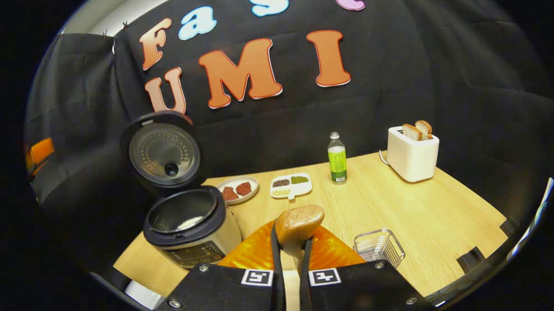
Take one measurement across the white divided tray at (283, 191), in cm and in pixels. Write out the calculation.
Physical size ≈ 16.5 cm
Edge pixels: (270, 189), (311, 184)
Size in pixels = sqrt((311 - 270)^2 + (189 - 184)^2) = 41 px
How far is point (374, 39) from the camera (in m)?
0.68
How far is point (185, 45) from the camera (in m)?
0.71
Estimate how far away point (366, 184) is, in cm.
58.4
